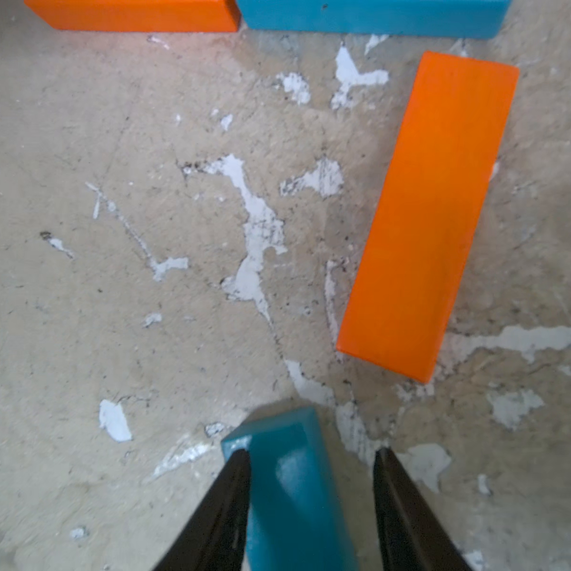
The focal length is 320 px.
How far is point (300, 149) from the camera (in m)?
0.12
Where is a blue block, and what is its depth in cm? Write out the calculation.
Position in the image: (457, 18)
Opposite edges: (244, 19), (503, 19)
Size in pixels = 503 - 244 = 259 px
True size ≈ 8.8 cm
Distance = focal length × true size / size in pixels = 320 × 8.8 / 259 = 10.9 cm
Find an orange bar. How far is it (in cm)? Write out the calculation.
Position in the image: (451, 133)
Opposite edges: (380, 198), (475, 226)
Size in pixels = √((475 - 380)² + (226 - 198)²) = 99 px
True size ≈ 2.8 cm
Distance = focal length × true size / size in pixels = 320 × 2.8 / 99 = 9.1 cm
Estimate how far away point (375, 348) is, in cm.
9.5
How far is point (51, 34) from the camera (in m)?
0.14
